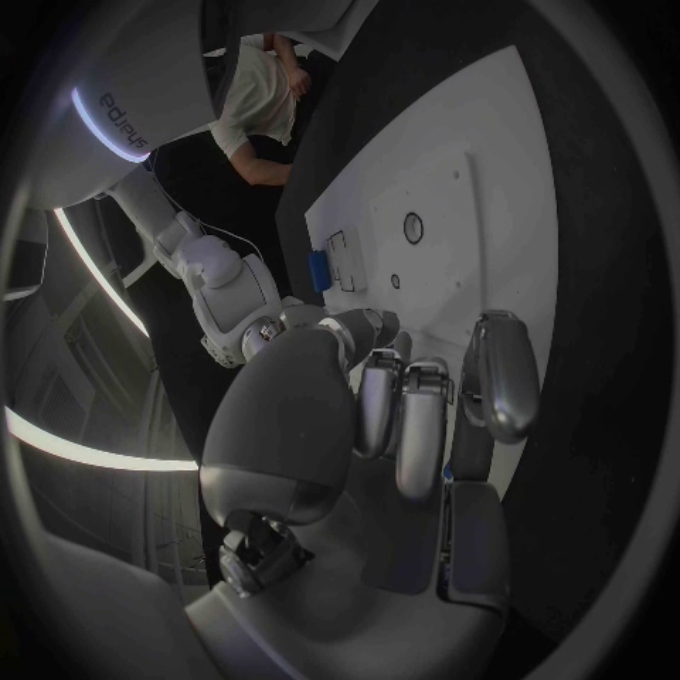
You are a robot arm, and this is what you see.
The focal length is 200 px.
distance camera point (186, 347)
33.2 inches
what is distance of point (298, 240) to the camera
17.8 inches
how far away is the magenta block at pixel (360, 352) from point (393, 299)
I can't see the magenta block here.
